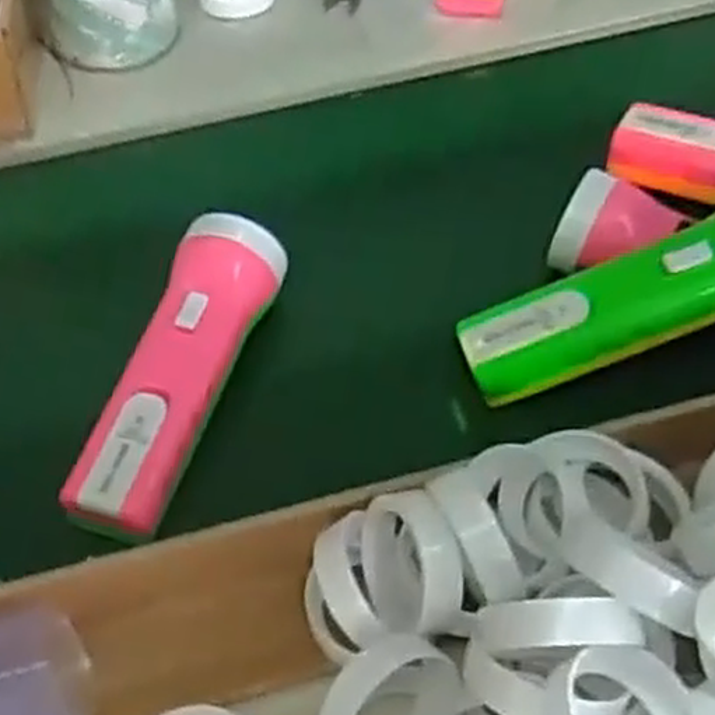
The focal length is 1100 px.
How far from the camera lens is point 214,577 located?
0.435 meters

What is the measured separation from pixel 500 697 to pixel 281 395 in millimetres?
253

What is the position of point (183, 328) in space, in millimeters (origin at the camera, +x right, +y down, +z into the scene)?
(-80, -14, 504)

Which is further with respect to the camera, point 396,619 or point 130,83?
point 130,83

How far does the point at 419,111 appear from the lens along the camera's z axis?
2.368 ft

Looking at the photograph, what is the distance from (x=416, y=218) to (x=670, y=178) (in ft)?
0.631

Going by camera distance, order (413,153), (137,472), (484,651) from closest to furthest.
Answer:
(484,651) < (137,472) < (413,153)

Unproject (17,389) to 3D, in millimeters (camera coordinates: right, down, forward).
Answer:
(-169, 16, 537)

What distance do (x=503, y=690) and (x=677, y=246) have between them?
0.762 feet

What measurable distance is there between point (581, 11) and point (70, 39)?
32.7 centimetres

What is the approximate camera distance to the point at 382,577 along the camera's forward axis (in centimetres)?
42.6

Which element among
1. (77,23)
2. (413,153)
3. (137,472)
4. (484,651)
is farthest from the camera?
(413,153)

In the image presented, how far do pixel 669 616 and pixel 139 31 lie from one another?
493 millimetres

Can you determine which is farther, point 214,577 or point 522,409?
point 522,409

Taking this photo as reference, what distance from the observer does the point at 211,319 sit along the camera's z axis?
51.1 cm

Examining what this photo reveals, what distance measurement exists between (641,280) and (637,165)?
126 mm

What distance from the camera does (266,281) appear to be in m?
0.536

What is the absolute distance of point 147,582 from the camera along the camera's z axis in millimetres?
428

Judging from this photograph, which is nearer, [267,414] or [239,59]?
[267,414]

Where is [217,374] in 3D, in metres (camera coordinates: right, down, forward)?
(-0.065, 0.008, 0.508)

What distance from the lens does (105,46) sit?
674mm

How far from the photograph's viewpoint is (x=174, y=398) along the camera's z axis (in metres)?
0.486

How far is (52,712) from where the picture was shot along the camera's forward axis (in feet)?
1.301
